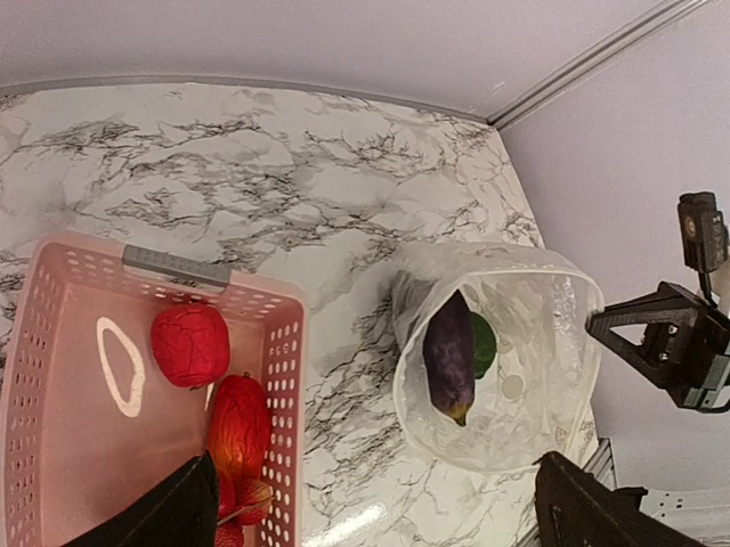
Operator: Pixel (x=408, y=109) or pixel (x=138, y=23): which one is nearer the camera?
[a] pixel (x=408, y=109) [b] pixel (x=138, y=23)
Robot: [b] pixel (x=138, y=23)
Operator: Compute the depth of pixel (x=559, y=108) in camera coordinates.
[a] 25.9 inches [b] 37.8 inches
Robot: [a] 25.9 inches
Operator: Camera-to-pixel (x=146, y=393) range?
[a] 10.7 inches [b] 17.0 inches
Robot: [a] 10.7 inches
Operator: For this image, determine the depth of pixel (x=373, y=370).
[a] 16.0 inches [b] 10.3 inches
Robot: [a] 16.0 inches
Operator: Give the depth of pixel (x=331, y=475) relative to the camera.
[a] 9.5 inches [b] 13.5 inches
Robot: [b] 13.5 inches
